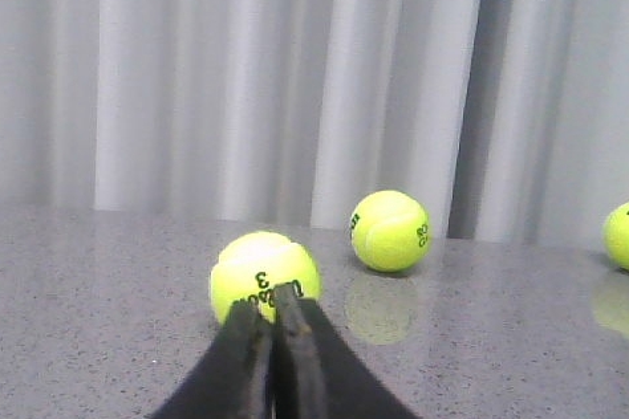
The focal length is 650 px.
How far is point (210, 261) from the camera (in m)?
0.544
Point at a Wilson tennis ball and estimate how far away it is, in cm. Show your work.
Location: (262, 260)
Opposite edges: (211, 301), (308, 252)
Span in pixels = √((308 - 211)² + (301 - 252)²) = 109 px
Physical span ≈ 6.4 cm
Depth = focal length × physical span / span in pixels = 650 × 6.4 / 109 = 38.2 cm
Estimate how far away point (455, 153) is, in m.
0.655
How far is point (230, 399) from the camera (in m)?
0.077
